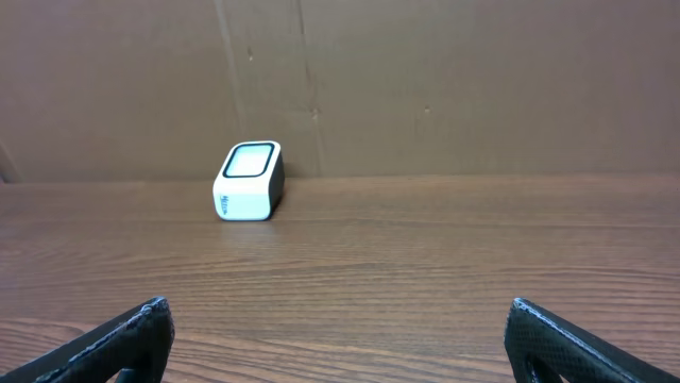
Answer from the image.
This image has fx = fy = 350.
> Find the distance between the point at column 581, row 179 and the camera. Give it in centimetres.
54 centimetres
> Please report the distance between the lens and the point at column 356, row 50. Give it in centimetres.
56 centimetres
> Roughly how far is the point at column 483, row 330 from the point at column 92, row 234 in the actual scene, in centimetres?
57 centimetres
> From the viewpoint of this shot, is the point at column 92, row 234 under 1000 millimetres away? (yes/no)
Yes
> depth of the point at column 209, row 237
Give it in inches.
20 inches
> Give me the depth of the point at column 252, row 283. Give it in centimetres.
40 centimetres
